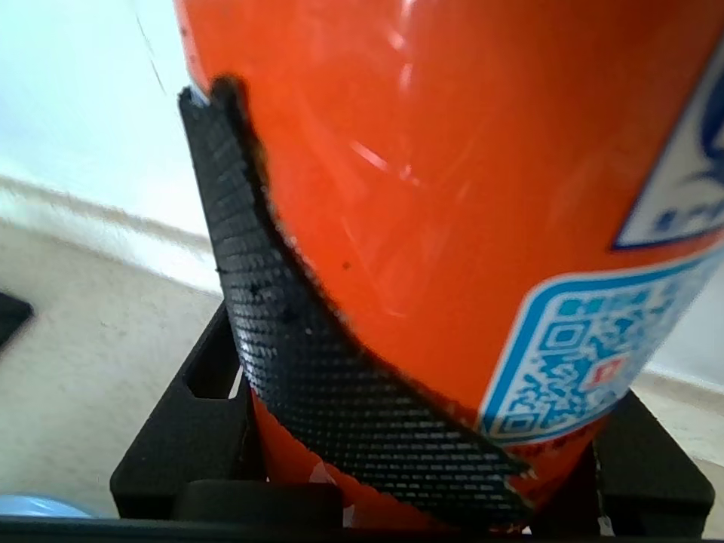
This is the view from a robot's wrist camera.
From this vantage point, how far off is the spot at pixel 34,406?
Roughly 28.7 centimetres

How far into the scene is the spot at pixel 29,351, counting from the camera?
Roughly 31.1 centimetres

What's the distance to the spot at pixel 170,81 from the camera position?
Roughly 21.9 centimetres

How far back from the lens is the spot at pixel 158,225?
Roughly 31.4 centimetres

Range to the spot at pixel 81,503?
Roughly 25.1 centimetres

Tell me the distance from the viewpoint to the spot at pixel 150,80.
Roughly 22.2 centimetres

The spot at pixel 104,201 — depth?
Roughly 32.0 centimetres

